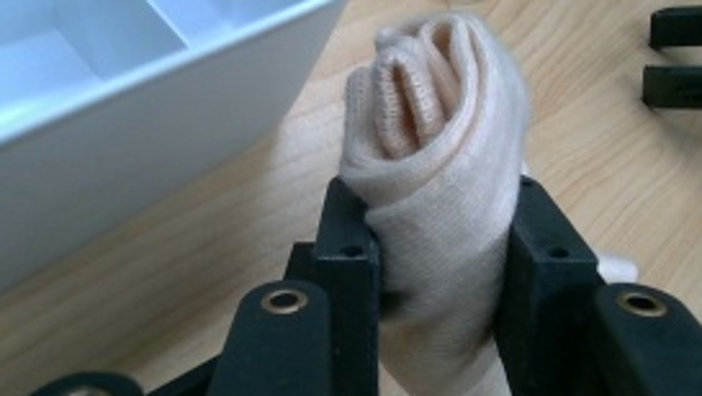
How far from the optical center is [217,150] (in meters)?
0.171

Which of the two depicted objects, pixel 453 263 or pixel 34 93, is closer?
pixel 453 263

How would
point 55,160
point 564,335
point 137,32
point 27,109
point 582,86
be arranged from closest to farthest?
point 564,335, point 55,160, point 137,32, point 27,109, point 582,86

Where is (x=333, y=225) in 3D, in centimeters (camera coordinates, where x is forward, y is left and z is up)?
(8.6, 0.3, -0.4)

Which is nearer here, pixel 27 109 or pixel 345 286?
pixel 345 286

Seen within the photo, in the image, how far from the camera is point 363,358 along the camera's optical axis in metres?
0.081

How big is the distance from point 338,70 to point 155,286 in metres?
0.114

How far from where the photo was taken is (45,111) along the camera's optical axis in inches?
3.67

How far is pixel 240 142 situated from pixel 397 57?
107mm

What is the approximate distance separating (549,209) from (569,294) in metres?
0.018

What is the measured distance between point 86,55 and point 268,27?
9.3cm

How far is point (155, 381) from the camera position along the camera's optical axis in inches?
6.02

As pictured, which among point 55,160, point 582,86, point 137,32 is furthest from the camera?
point 582,86

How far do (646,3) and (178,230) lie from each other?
33.8cm

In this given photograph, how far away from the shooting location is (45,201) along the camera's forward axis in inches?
4.72

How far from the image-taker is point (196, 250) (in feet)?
0.569

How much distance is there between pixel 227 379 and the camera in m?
0.058

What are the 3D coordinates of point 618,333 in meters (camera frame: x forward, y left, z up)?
(0.063, -0.031, -0.016)

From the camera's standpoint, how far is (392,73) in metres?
0.086

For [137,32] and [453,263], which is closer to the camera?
[453,263]

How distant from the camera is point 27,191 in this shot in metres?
0.109

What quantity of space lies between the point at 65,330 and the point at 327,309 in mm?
111

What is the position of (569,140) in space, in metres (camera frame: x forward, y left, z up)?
(0.262, -0.105, 0.028)
